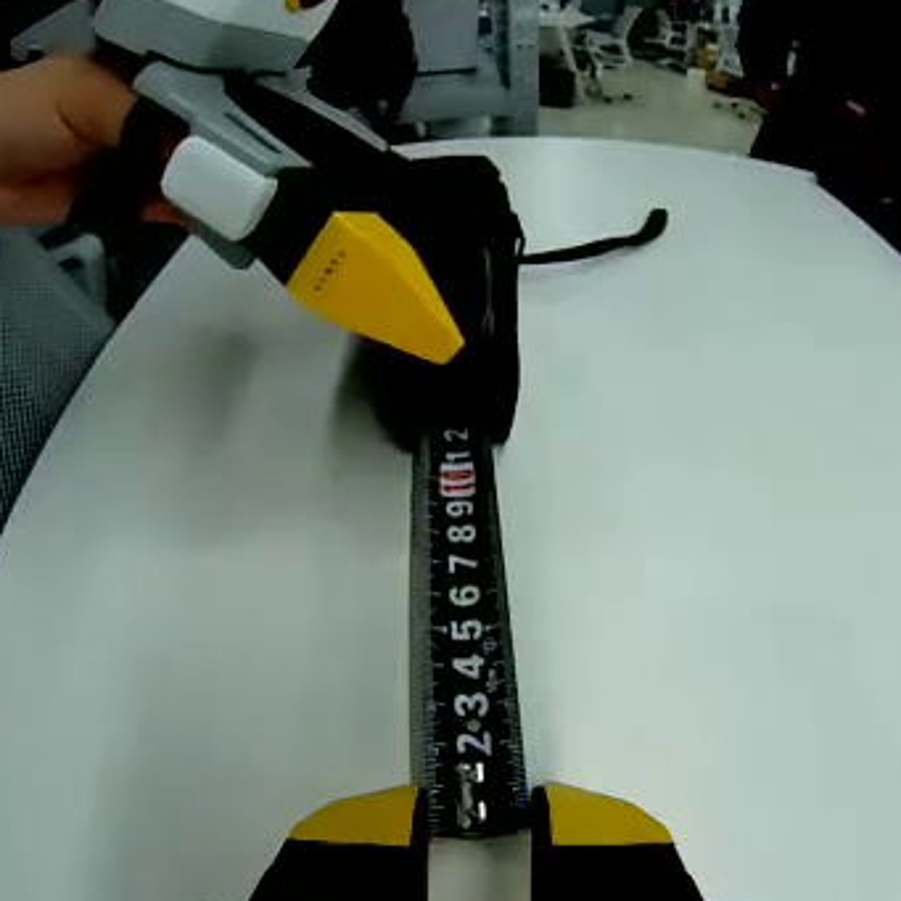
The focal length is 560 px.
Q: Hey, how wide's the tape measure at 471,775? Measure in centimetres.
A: 2
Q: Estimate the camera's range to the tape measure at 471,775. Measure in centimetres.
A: 11
